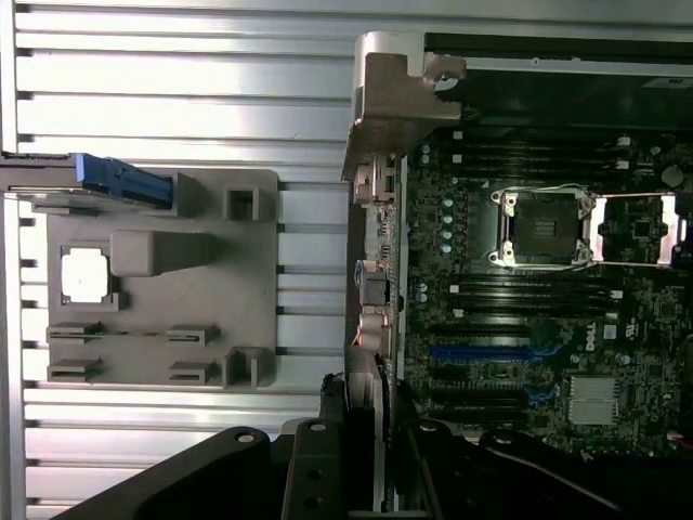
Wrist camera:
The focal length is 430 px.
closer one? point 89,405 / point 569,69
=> Point 569,69 is in front.
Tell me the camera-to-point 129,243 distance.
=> I'd say 10.4 inches.
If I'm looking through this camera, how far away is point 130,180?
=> It's about 11.7 inches away.
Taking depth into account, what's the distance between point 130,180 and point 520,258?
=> My estimate is 13.0 inches.
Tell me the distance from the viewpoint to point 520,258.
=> 15.4 inches from the camera.
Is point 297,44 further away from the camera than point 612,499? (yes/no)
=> yes
